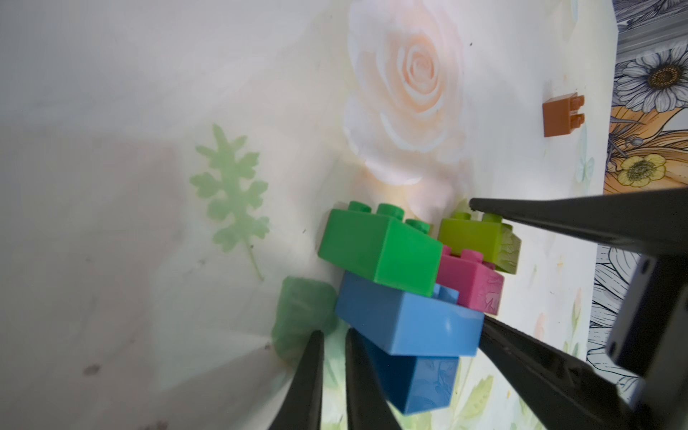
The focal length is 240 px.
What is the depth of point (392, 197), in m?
0.121
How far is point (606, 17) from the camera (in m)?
0.406
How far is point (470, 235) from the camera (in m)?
0.137
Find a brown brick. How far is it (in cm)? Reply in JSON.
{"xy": [560, 115], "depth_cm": 23.6}
